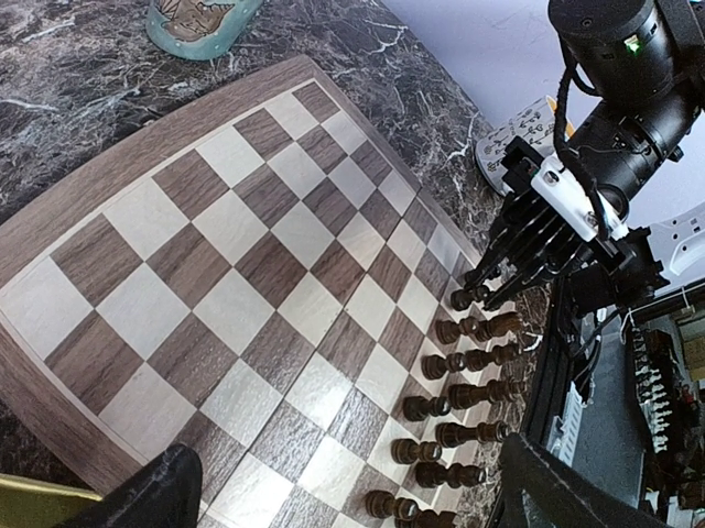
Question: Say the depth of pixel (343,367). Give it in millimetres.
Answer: 193 mm.

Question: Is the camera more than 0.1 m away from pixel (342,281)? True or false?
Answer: True.

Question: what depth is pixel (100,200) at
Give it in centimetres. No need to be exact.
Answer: 14 cm.

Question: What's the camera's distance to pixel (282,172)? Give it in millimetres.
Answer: 212 mm.

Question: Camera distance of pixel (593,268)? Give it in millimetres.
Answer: 436 mm.

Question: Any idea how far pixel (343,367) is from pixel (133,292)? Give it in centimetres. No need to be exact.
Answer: 11 cm.

